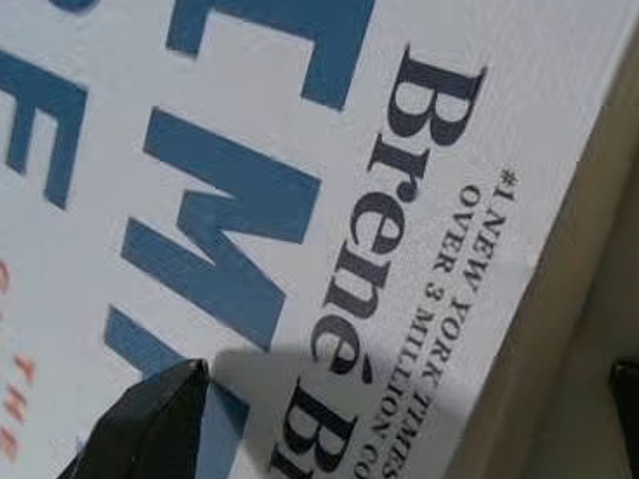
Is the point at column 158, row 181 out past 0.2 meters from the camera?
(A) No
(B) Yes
(A) No

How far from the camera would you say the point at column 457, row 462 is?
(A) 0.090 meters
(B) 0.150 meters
(A) 0.090 meters

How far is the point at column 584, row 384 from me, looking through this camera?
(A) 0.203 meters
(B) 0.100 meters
(B) 0.100 meters

